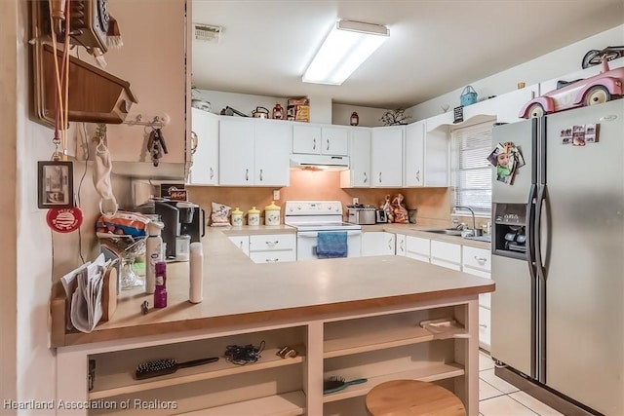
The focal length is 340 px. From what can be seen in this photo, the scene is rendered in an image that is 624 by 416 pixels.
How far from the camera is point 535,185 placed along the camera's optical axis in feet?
7.31

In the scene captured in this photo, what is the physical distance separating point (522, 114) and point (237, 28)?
219 cm

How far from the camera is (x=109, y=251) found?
1.28 metres

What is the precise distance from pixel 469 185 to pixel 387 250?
3.89ft

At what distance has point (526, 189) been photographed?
230cm

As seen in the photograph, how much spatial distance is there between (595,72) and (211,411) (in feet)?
10.1

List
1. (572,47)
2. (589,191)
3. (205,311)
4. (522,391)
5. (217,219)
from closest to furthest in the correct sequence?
(205,311), (589,191), (522,391), (572,47), (217,219)

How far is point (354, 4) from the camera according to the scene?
216 centimetres

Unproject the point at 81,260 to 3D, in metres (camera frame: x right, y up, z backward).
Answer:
(-0.77, -0.18, -1.14)

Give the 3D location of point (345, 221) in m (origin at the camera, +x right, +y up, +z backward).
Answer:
(0.45, -0.18, -4.56)

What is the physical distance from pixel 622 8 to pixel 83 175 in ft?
10.5

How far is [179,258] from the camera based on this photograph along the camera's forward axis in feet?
6.20

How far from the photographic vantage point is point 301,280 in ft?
4.61

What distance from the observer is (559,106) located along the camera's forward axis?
227cm

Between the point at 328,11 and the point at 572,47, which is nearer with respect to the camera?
the point at 328,11

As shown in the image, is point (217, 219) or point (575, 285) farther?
point (217, 219)

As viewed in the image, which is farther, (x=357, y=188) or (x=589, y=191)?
(x=357, y=188)

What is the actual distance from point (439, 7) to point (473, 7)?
8.7 inches

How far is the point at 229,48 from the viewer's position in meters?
2.83

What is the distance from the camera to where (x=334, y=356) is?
1207mm

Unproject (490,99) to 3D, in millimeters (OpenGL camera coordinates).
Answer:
(1656, 1002, -3172)

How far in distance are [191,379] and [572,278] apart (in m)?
2.15

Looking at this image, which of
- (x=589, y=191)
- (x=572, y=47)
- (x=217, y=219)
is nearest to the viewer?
(x=589, y=191)
